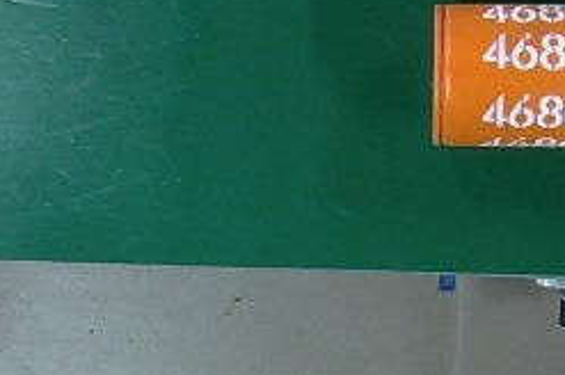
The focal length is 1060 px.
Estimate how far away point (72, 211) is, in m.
0.386
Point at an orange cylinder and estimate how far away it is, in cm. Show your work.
Position in the image: (529, 72)
Opposite edges: (563, 5), (563, 145)
Apparent size = 145 - 5 = 140 px
True size ≈ 4.4 cm
Distance = focal length × true size / apparent size = 1060 × 4.4 / 140 = 33.3 cm
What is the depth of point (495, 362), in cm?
46.9
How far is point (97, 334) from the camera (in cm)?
47.3
